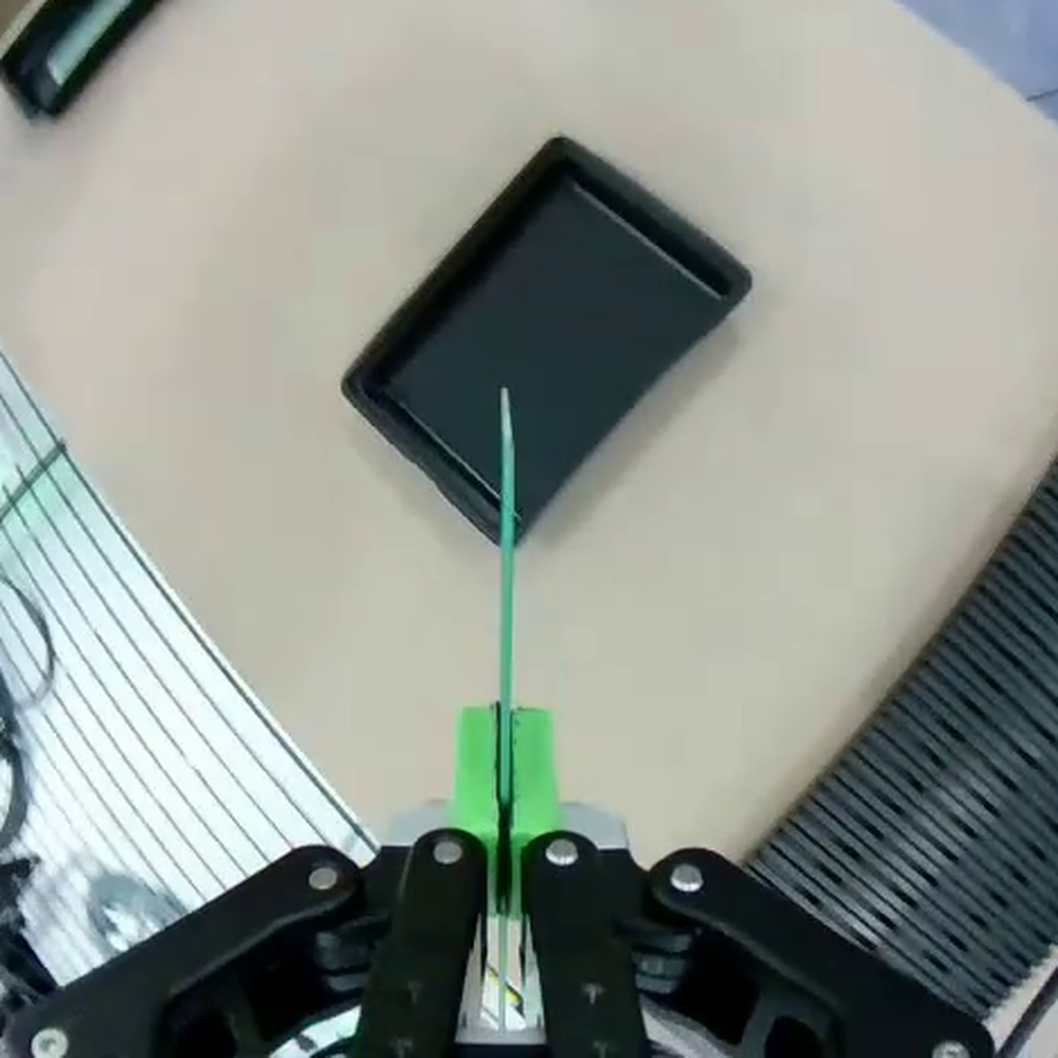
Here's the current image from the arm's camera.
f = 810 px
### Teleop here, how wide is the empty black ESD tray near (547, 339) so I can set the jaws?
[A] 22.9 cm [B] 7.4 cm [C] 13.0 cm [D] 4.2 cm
[C] 13.0 cm

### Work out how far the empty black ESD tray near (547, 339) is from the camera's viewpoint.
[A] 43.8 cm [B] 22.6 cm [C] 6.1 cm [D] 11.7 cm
[A] 43.8 cm

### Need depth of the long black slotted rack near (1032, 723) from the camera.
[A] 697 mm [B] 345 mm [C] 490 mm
[B] 345 mm

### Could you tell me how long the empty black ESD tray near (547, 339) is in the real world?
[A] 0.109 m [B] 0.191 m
[B] 0.191 m

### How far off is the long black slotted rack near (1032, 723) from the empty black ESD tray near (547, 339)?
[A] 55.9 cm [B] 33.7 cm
[B] 33.7 cm

